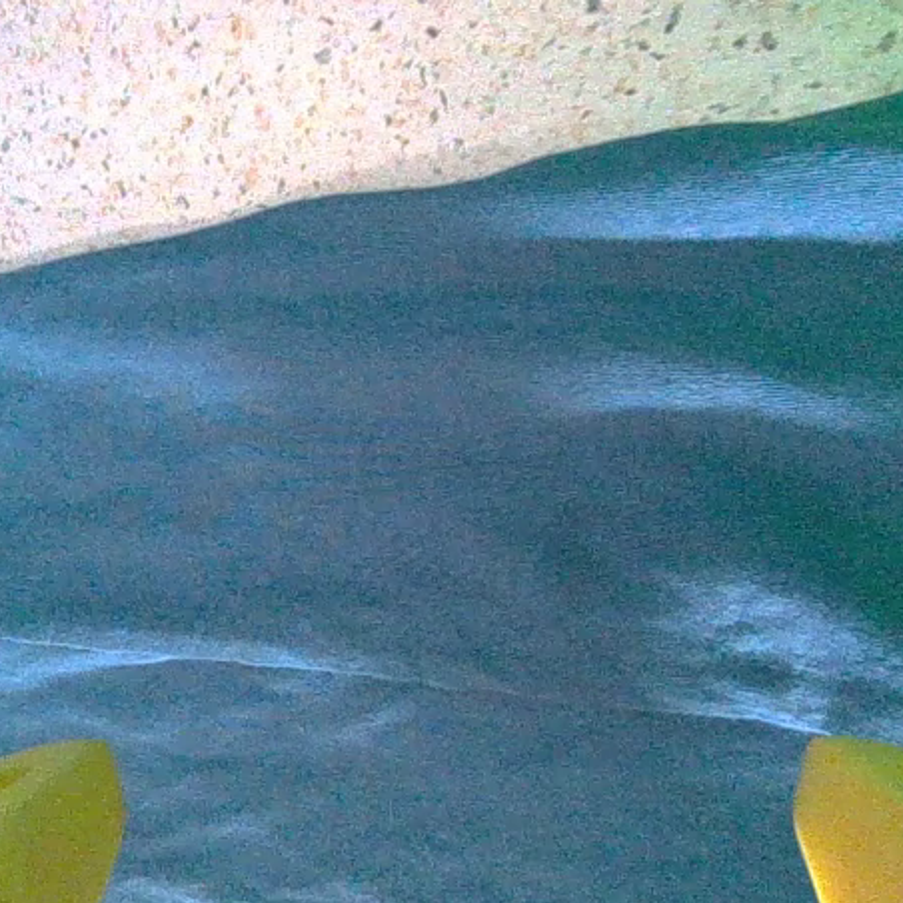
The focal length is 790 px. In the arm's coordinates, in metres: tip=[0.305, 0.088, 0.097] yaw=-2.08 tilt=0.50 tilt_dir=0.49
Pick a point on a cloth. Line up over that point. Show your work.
Cloth: at (462, 534)
Where the gripper would land: (620, 577)
Offset right in the image ≈ -0.037 m
Offset up in the image ≈ 0.005 m
Image right, in the arm's axes = (cos(yaw), sin(yaw)) = (cos(-2.08), sin(-2.08)) = (-0.487, -0.873)
Image up, in the arm's axes = (-sin(yaw), cos(yaw)) = (0.873, -0.487)
Move = offset right × image right + offset up × image up = -0.037 × (-0.487, -0.873) + 0.005 × (0.873, -0.487) = (0.022, 0.030) m
New position = tip + move = (0.305, 0.088) + (0.022, 0.030) = (0.327, 0.118) m
Distance to move = √(0.022² + 0.030²) = 0.037 m
Already lined up (within 0.02 m)? 0.037 ≥ 0.02, so no
